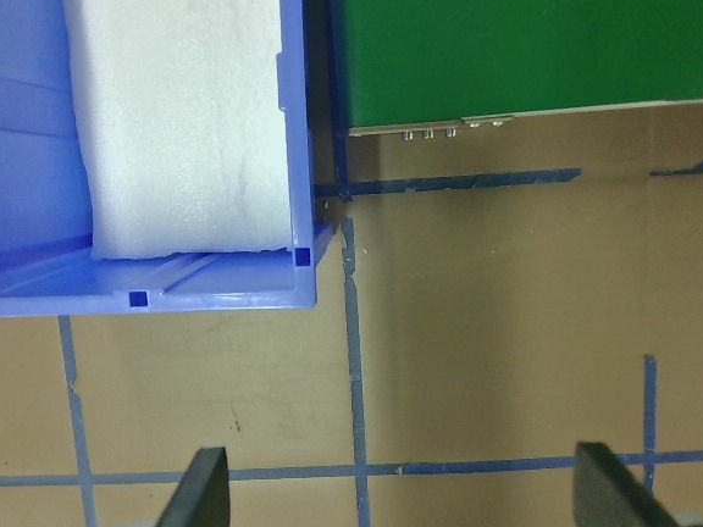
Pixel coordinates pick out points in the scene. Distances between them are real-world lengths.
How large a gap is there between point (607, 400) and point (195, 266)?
0.346 metres

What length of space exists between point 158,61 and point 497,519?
1.502 ft

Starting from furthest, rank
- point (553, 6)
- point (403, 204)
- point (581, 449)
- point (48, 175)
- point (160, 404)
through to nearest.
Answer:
point (160, 404) > point (403, 204) > point (48, 175) > point (553, 6) > point (581, 449)

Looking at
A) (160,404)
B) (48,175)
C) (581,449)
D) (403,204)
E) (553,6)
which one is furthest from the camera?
(160,404)

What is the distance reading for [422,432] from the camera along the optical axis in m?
0.478

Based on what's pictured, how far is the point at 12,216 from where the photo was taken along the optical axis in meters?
0.349

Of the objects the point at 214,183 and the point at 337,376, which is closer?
the point at 214,183

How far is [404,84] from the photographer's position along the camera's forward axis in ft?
1.180

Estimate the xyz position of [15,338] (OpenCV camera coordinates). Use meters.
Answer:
(-0.282, 0.063, 0.476)

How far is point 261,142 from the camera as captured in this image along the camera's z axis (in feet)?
1.343

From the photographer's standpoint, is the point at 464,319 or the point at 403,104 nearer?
the point at 403,104

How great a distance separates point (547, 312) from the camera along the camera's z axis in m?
0.458

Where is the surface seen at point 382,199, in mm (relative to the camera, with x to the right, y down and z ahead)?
(25, -51, 446)

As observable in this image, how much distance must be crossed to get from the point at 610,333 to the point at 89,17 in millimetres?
463

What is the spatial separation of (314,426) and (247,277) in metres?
0.183

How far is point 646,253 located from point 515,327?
117 millimetres

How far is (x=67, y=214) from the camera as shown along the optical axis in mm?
404

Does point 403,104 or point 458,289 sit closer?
point 403,104

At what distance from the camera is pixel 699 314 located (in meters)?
0.454

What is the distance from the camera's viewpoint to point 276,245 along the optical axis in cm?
42.1

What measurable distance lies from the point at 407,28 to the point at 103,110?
225 millimetres

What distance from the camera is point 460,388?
0.470m

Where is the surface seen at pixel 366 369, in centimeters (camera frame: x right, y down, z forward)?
(1.3, 8.7, 47.0)
